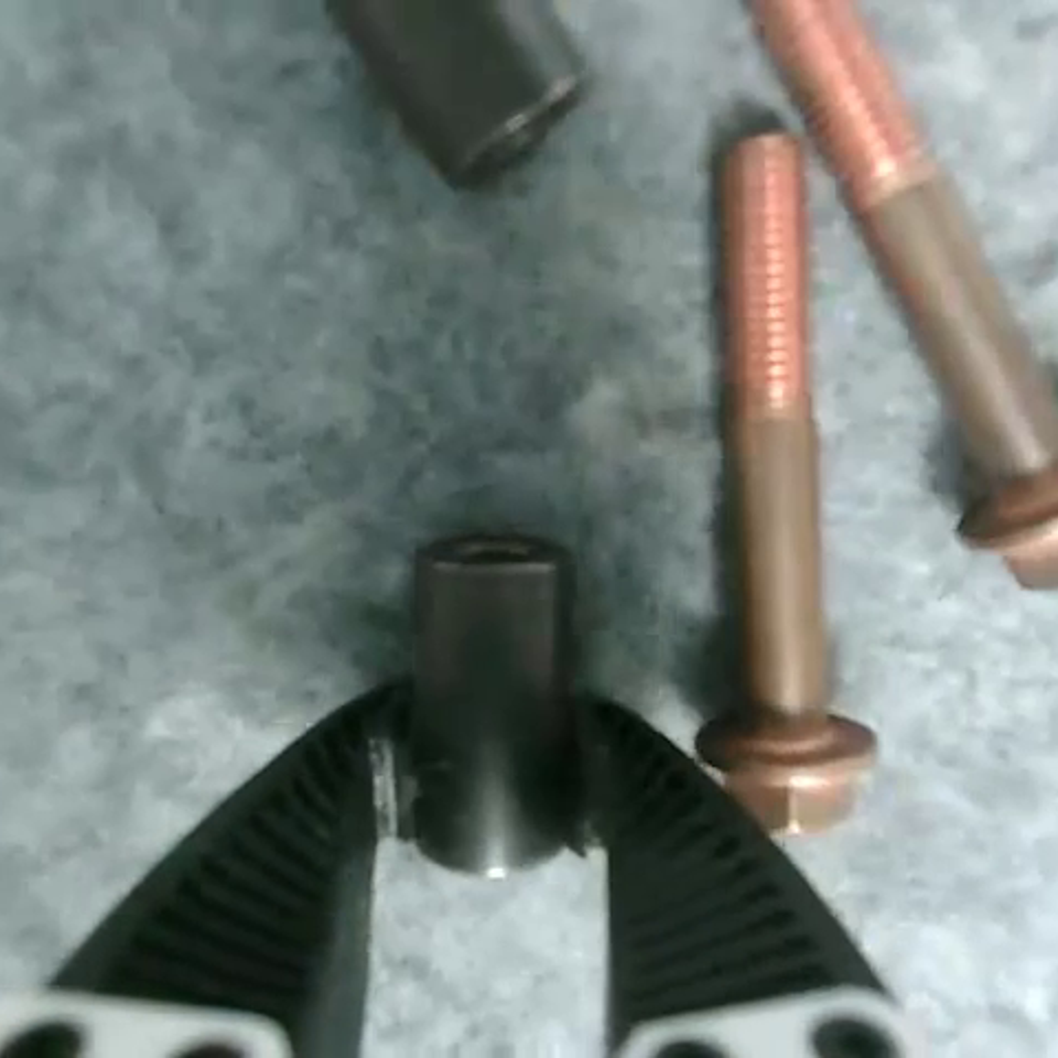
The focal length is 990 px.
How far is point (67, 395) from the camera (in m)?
0.13
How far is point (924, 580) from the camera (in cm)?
13.2
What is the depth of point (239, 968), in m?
0.08
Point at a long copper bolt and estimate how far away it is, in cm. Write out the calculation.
Location: (790, 759)
Endpoints: (720, 212), (796, 829)
Span in the image = sqrt((796 - 720)^2 + (829 - 212)^2) = 622 px
Actual span ≈ 7.6 cm
Distance = focal length * actual span / span in the image = 990 * 7.6 / 622 = 12.1 cm
